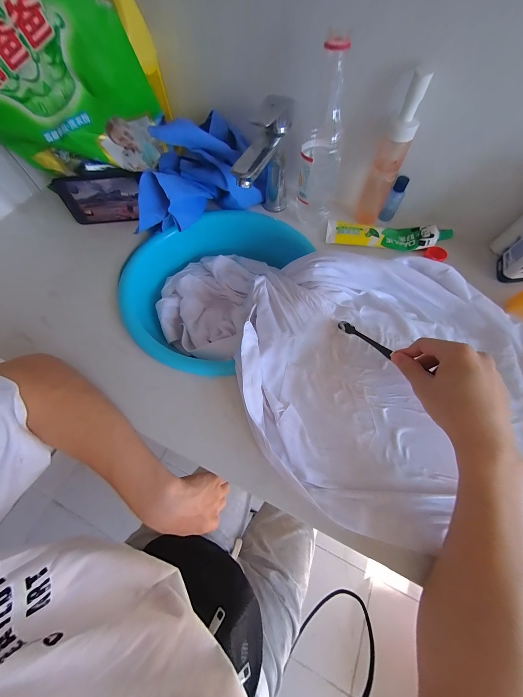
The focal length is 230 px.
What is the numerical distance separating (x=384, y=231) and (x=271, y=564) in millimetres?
675

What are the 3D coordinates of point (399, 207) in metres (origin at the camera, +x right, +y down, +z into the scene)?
(0.265, -0.271, 0.451)

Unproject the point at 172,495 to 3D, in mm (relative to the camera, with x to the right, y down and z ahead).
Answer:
(-102, 169, 270)

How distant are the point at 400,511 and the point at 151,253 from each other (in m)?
0.543

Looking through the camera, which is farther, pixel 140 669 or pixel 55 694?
pixel 140 669

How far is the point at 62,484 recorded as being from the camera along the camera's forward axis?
2.746 ft

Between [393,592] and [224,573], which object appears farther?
[393,592]

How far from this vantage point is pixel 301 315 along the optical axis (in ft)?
1.149

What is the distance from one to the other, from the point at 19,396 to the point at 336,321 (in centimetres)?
40.0

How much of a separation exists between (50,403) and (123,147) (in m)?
0.432

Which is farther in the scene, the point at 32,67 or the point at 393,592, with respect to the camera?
the point at 393,592

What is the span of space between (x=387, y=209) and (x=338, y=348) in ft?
0.984

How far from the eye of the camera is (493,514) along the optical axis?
191 millimetres

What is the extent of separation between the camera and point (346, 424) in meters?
0.297

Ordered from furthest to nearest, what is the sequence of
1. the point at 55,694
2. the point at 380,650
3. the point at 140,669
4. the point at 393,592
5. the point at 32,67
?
the point at 393,592 > the point at 380,650 > the point at 32,67 > the point at 140,669 > the point at 55,694

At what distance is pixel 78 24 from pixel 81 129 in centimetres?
10.9

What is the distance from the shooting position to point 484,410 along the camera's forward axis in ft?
0.680

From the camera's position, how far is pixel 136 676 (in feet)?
0.720

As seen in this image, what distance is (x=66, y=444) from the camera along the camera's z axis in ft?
0.856

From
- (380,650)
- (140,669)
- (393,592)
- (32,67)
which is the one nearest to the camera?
(140,669)

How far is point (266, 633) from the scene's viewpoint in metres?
0.388

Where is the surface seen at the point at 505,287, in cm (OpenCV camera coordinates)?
(41.4, -10.4, 39.9)

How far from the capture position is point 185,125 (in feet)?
1.101
